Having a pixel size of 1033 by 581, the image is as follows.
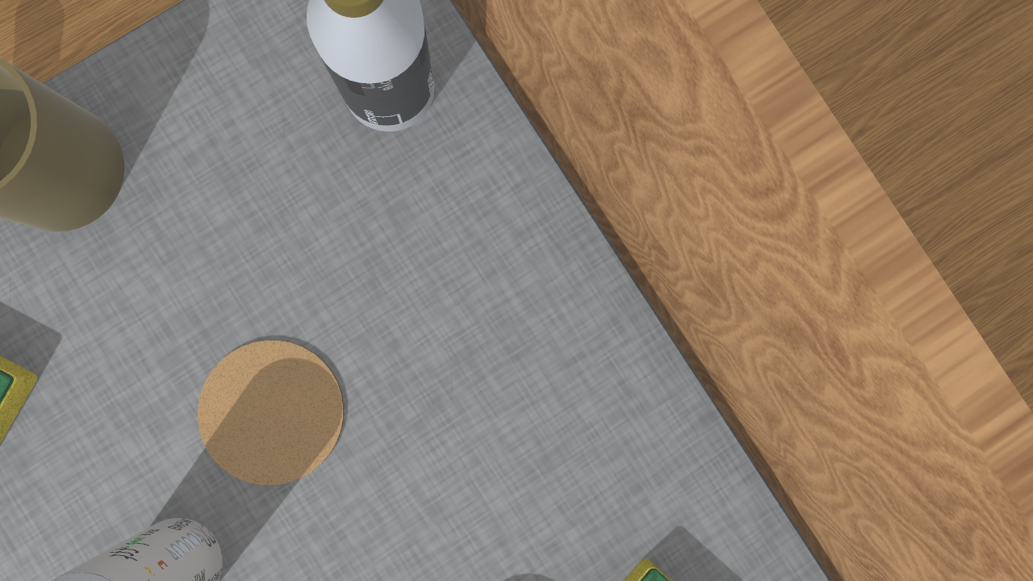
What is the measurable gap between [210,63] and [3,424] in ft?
0.812

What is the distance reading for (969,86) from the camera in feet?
4.175

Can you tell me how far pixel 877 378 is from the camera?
12.04 inches

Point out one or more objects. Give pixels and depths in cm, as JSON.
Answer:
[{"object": "coaster", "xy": [270, 412], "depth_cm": 51.7}]

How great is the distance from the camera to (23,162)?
16.58 inches

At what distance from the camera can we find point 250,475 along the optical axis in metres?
0.514

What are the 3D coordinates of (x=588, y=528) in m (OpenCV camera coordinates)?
(0.044, 0.146, 0.525)

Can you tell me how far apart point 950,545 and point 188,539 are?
383mm

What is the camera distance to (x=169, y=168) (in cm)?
52.8

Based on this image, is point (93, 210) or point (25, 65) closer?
point (93, 210)

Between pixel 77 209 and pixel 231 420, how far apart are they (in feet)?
0.495

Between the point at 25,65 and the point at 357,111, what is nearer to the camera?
the point at 357,111

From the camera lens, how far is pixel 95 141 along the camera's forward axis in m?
0.489

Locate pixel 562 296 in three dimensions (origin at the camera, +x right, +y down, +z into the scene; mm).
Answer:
(29, 4, 533)

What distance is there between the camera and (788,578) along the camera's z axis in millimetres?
528

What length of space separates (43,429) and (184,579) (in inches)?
5.77

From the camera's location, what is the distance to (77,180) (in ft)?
1.557

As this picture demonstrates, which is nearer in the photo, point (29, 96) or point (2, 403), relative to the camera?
point (29, 96)
